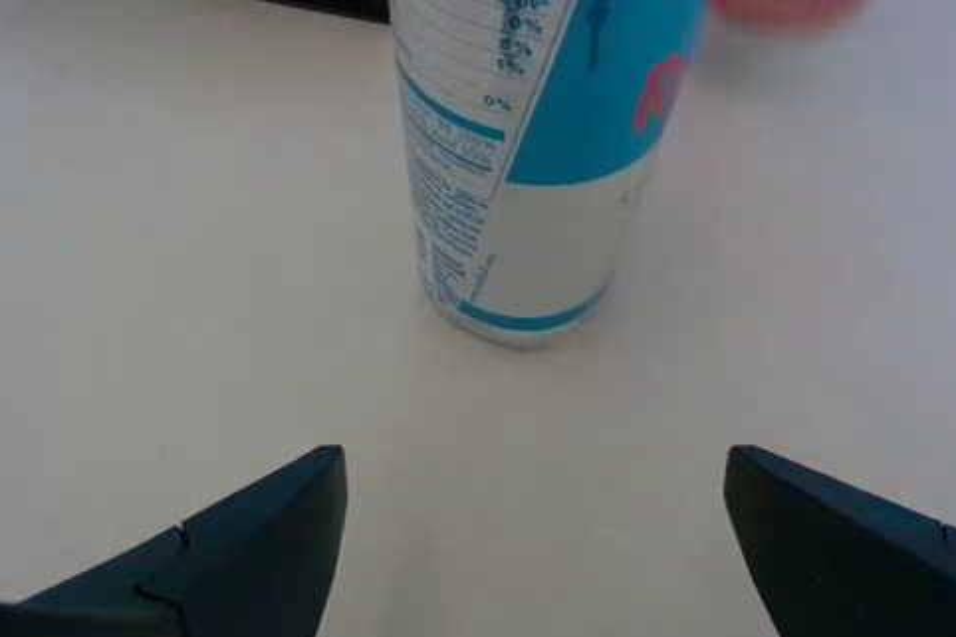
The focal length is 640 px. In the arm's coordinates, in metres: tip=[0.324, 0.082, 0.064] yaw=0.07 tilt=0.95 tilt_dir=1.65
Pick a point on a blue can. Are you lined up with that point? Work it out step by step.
Blue can: pixel (522, 179)
Spot straight below the gripper: (525, 559)
Gap right in the picture ≈ -0.002 m
Gap up in the picture ≈ 0.048 m
Picture right, in the arm's axes = (cos(yaw), sin(yaw)) = (cos(0.07), sin(0.07)) = (0.998, 0.070)
Picture up, in the arm's axes = (-sin(yaw), cos(yaw)) = (-0.070, 0.998)
Move = gap right × picture right + gap up × picture up = -0.002 × (0.998, 0.070) + 0.048 × (-0.070, 0.998) = (-0.005, 0.048) m
Goal = tip + move = (0.324, 0.082) + (-0.005, 0.048) = (0.319, 0.130) m
Distance to move = √((-0.005)² + 0.048²) = 0.048 m
Lined up (within 0.02 m)? 0.048 ≥ 0.02, so no
